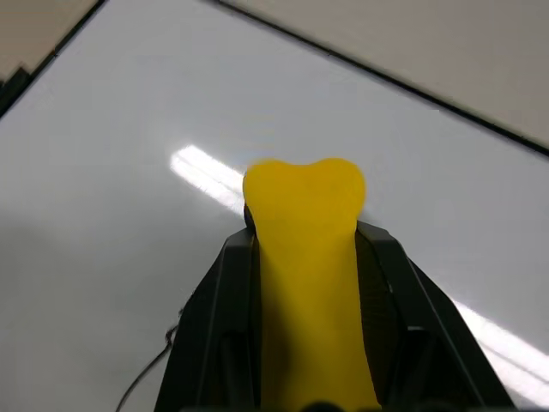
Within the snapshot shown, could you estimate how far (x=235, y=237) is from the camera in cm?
9.0

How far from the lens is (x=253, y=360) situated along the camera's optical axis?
0.065 m

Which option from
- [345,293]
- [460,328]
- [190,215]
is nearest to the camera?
[460,328]

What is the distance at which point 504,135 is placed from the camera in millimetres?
120

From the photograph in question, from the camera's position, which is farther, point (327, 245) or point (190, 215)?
point (190, 215)

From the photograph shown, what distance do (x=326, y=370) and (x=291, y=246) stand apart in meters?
0.032

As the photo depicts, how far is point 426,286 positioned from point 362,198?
36 mm

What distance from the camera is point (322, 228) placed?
0.306 ft

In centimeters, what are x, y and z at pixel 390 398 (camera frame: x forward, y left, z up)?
(6.9, -2.5, -4.0)

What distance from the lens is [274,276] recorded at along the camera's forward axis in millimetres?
89

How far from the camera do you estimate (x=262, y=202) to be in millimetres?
96

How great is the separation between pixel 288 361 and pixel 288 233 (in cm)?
3.2

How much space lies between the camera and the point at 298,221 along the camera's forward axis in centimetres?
9.4

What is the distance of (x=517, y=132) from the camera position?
4.66 inches

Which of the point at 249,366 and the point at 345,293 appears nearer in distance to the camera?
the point at 249,366

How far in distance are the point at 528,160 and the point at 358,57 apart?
0.072 meters

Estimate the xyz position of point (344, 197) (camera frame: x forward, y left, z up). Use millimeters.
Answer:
(98, -21, 2)
